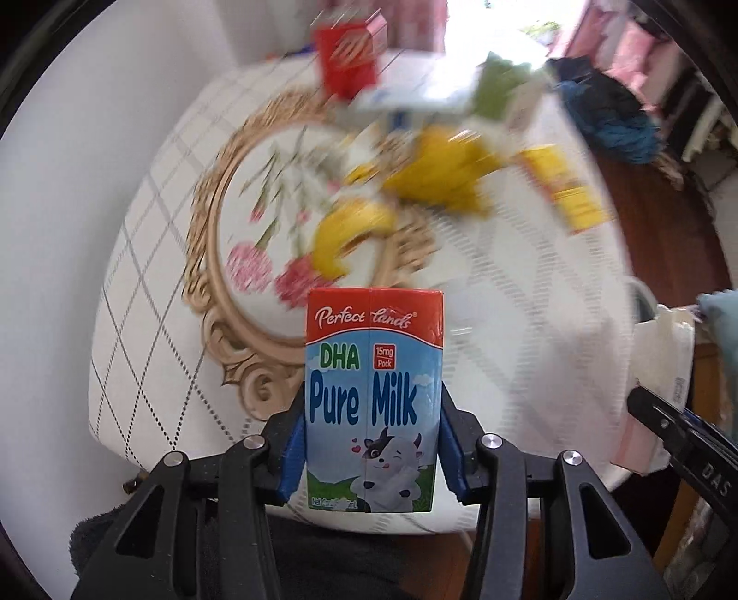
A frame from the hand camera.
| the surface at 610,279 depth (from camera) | 187 millimeters |
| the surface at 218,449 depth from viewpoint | 171 millimeters |
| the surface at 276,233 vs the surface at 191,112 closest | the surface at 276,233 |
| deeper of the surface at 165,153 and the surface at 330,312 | the surface at 165,153 |
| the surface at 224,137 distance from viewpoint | 236 millimeters |
